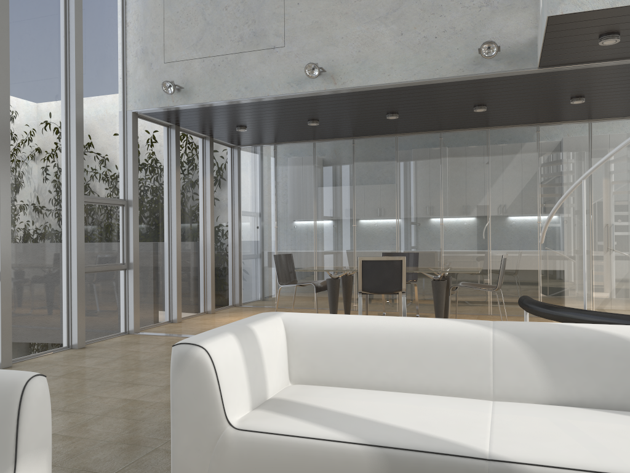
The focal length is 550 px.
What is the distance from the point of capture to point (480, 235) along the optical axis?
790cm

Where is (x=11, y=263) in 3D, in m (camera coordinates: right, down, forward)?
(-2.76, 0.24, 4.96)

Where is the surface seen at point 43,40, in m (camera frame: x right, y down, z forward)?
(-2.72, -1.97, 5.48)

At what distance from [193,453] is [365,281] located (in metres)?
4.09

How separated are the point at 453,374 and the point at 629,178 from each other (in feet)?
19.7

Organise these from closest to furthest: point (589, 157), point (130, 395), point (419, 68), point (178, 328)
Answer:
point (130, 395)
point (419, 68)
point (178, 328)
point (589, 157)

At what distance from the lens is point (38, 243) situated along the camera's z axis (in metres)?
5.39

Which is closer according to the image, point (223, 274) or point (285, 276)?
point (285, 276)

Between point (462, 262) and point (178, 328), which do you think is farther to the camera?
point (462, 262)

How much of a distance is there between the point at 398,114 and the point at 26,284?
4648 millimetres

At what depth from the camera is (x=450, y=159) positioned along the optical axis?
8014 millimetres

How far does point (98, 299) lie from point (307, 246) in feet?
11.6

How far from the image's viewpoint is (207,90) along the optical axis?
20.5 ft

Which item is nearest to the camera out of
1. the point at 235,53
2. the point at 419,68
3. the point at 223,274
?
the point at 419,68

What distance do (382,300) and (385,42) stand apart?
12.0ft

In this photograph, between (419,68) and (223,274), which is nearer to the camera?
(419,68)

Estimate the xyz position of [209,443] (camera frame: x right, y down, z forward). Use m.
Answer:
(-0.43, 0.85, 2.24)

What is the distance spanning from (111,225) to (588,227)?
6203mm

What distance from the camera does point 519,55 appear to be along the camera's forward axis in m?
5.13

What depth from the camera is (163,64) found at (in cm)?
643

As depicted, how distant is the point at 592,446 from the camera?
6.32 ft

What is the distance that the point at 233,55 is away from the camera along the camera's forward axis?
6129 mm

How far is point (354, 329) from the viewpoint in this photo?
2805 millimetres
